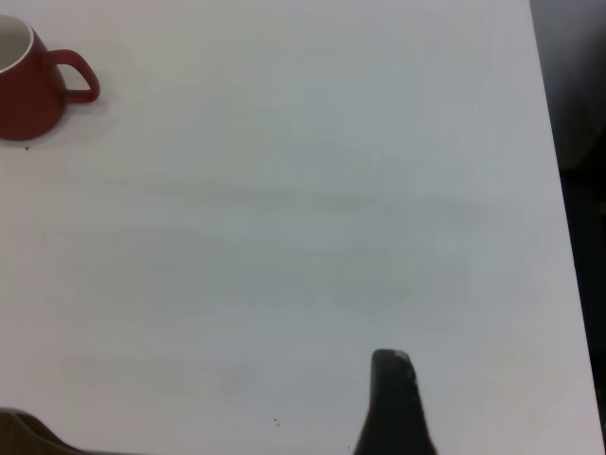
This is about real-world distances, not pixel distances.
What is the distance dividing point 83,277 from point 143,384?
11.1 cm

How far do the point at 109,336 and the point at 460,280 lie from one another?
0.303 meters

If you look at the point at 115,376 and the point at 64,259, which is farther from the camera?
the point at 64,259

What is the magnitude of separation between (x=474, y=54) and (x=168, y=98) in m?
0.333

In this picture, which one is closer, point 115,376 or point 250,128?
point 115,376

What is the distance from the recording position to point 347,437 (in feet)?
1.462

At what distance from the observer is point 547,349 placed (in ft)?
1.576

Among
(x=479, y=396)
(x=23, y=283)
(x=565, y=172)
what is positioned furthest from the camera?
(x=565, y=172)

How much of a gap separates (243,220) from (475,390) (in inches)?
9.68

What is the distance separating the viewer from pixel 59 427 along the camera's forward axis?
44.5cm

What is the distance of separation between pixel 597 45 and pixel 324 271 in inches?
23.62

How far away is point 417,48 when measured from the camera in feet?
2.080

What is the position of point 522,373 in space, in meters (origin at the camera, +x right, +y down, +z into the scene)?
(0.182, 0.114, 0.471)

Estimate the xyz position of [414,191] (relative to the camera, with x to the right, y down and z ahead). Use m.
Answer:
(0.111, -0.039, 0.549)

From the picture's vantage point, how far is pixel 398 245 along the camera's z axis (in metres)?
0.523

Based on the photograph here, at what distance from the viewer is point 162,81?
60.7 cm

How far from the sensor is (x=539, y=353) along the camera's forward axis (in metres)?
0.479

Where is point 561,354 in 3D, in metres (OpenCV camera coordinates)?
(0.217, 0.100, 0.479)

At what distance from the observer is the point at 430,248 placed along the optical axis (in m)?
0.521

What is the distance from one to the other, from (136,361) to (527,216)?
371 mm

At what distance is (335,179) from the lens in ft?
1.818

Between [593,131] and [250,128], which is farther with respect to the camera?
[593,131]

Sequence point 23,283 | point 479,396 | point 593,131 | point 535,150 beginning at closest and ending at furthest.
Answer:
point 479,396 < point 23,283 < point 535,150 < point 593,131
